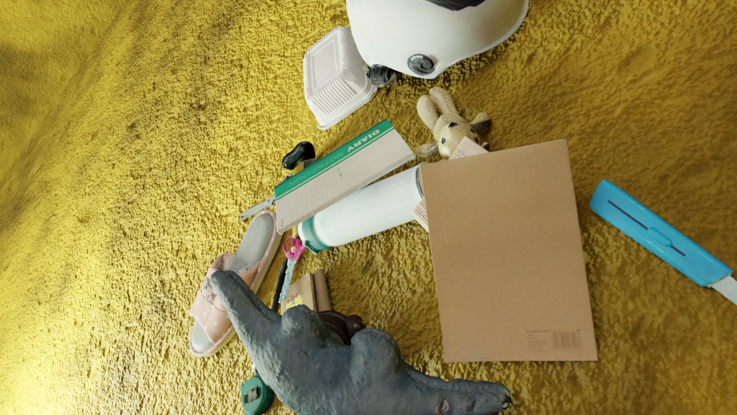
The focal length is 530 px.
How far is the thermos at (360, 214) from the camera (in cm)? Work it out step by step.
Edges: (300, 239), (421, 189)
True size across the line of sight ≈ 18.1 cm
Size in the image = √((421 − 300)² + (239 − 189)²) = 131 px
Distance = focal length × true size / size in the image = 530 × 18.1 / 131 = 73.2 cm
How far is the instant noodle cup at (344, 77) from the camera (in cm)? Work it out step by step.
Edges: (317, 41), (350, 114)
True size across the line of sight ≈ 14.0 cm
Size in the image = √((350 − 317)² + (114 − 41)²) = 80 px
Distance = focal length × true size / size in the image = 530 × 14.0 / 80 = 92.8 cm
